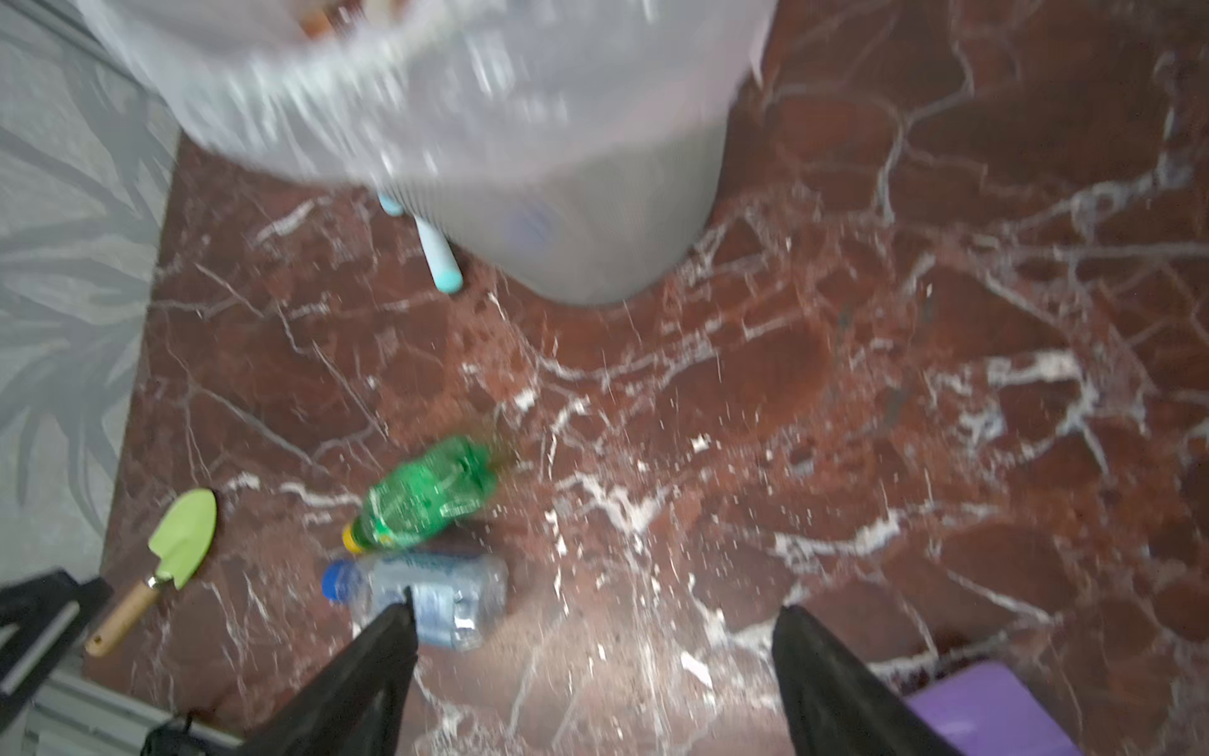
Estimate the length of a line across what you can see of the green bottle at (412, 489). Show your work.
True span ≈ 6.0 cm
Edge pixels: (399, 466), (437, 532)
Apparent span = √((437 - 399)² + (532 - 466)²) = 76 px
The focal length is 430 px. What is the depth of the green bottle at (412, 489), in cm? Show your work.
Depth = focal length · true span / apparent span = 430 · 6.0 / 76 = 33.9 cm
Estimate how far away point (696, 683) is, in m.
0.32
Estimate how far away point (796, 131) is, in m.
0.35
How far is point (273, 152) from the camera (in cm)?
12.1
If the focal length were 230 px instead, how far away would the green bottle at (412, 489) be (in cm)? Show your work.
Depth = focal length · true span / apparent span = 230 · 6.0 / 76 = 18.2 cm
